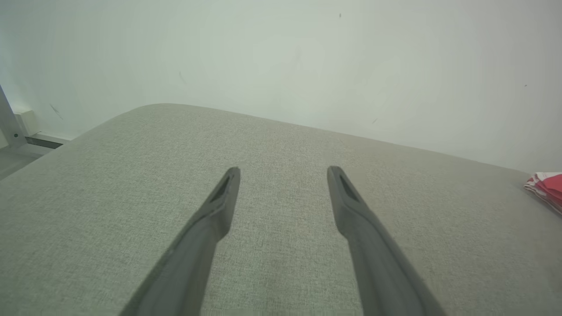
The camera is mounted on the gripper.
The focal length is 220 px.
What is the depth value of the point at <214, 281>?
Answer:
~18.0 centimeters
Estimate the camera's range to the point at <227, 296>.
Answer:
~17.4 centimeters
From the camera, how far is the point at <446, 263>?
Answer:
~22.7 centimeters
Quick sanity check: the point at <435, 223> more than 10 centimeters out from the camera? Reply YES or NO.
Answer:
YES
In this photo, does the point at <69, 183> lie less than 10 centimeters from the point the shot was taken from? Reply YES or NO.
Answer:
NO
